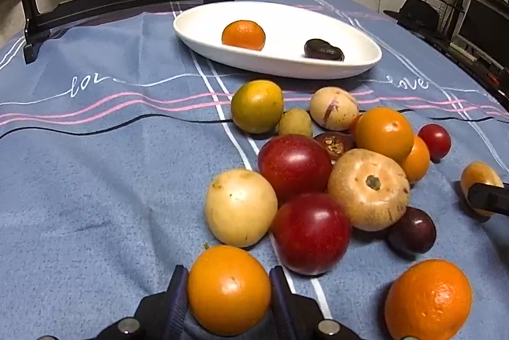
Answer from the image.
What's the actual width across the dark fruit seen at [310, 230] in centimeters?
3.5 cm
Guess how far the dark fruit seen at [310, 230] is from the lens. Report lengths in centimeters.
11.7 cm
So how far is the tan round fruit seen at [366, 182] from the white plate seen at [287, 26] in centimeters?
33.4 cm
